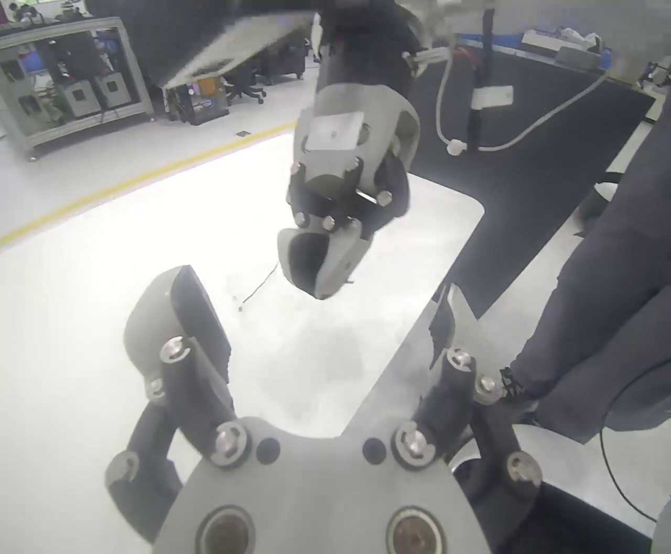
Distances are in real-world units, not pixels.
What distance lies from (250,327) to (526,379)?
3.448 feet

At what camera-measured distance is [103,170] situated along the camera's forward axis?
1953 mm

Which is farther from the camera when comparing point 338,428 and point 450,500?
point 338,428

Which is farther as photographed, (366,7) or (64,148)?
(64,148)

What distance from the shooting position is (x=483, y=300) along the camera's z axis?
1066mm

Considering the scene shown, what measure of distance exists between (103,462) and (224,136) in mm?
2896

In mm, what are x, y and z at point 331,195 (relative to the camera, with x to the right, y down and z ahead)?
(3, -54, 160)

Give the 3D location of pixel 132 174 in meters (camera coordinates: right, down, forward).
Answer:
(-1.543, -0.831, 1.923)

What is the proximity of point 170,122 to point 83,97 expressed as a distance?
782 mm

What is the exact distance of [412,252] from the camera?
16.81 inches

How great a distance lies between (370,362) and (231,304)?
0.654ft

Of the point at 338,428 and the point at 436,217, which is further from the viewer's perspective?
the point at 436,217

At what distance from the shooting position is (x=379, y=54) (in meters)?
0.13

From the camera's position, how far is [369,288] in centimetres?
37.2

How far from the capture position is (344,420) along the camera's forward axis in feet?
0.83

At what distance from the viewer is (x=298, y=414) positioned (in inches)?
10.03

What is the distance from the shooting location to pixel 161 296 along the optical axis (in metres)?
0.09
